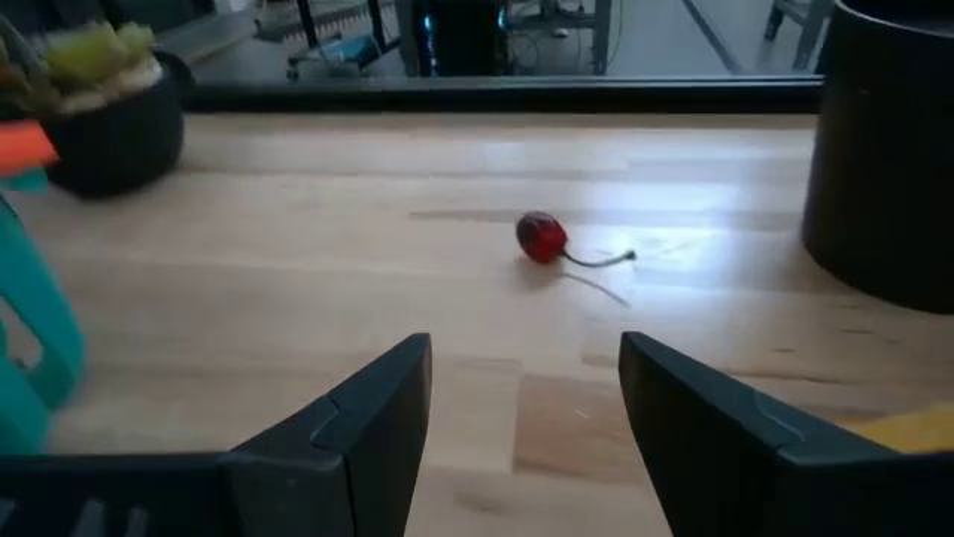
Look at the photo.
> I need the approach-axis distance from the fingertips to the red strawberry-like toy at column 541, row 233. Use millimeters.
115 mm
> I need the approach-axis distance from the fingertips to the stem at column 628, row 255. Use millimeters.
119 mm
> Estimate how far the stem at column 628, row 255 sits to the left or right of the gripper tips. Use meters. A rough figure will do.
0.06 m to the right
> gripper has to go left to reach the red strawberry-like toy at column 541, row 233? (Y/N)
N
